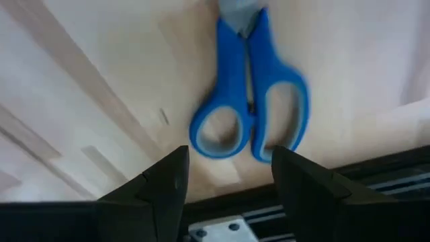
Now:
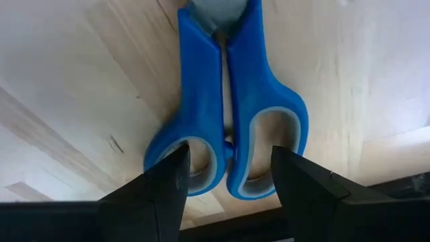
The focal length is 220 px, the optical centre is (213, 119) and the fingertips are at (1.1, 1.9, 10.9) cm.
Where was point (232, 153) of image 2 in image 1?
[254, 121]
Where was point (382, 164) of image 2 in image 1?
[373, 138]
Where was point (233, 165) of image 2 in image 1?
[255, 132]
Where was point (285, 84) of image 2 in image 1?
[290, 65]
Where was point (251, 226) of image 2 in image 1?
[265, 194]
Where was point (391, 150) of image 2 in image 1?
[379, 125]
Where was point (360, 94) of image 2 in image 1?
[345, 75]
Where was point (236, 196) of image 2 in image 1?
[259, 159]
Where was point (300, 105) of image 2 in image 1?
[301, 80]
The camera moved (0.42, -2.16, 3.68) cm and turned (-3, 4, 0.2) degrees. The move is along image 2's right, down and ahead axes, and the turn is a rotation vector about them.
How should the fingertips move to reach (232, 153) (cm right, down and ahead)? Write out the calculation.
In image 1: (254, 121)
Lens distortion: small
Without the rotation = (254, 121) rotated by (3, -4, -0.2) degrees = (238, 109)
Parallax in y = 109 - 153 = -44 px
Pixels from centre = 109 - 119 = -10 px
Depth = (focal length * move down - pixels from centre * move ahead) / parallax = (220 * (-2.16) - (-10) * 3.68) / (-44) = (-475.2 - (-36.8)) / (-44) = -438.4 / (-44) = 10.0 cm
Right of the camera = (x - centre x) * depth / focal length = (232 - 213) * 10.0 / 220 = 0.9 cm
Down from the camera = (y - centre y) * depth / focal length = (153 - 119) * 10.0 / 220 = 1.5 cm
From the fingertips = (right, down, depth) - fingertips = (0.9, 1.5, 10.0) - (1.1, 1.9, 10.9) = (-0.2, -0.4, -0.9) cm
Between the fingers? yes
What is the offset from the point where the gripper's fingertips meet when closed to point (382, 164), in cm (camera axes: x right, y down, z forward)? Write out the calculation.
In image 1: (373, 138)
Lens distortion: small
Without the rotation = (373, 138) rotated by (3, -4, -0.2) degrees = (350, 125)
Parallax in y = 125 - 164 = -39 px
Pixels from centre = 125 - 119 = 6 px
Depth = (focal length * move down - pixels from centre * move ahead) / parallax = (220 * (-2.16) - 6 * 3.68) / (-39) = (-475.2 - 22.08) / (-39) = -497.28 / (-39) = 12.8 cm
Right of the camera: about 10.0 cm
Down from the camera: about 2.7 cm
From the fingertips = (right, down, depth) - fingertips = (10.0, 2.7, 12.8) - (1.1, 1.9, 10.9) = (8.9, 0.8, 1.9) cm
Between the fingers? no
